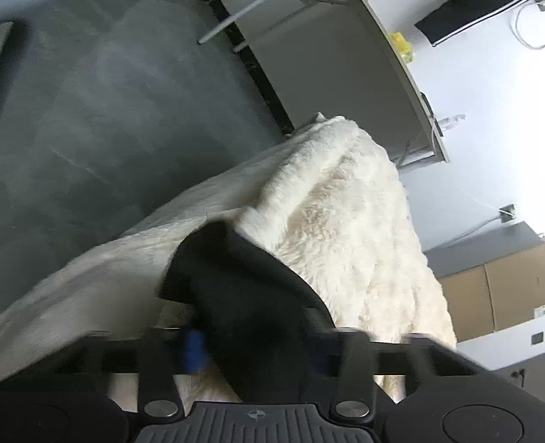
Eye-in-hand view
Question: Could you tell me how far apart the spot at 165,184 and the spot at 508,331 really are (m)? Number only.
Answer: 2.01

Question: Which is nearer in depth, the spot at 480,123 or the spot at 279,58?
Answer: spot at 480,123

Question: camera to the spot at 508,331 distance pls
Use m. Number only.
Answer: 1.51

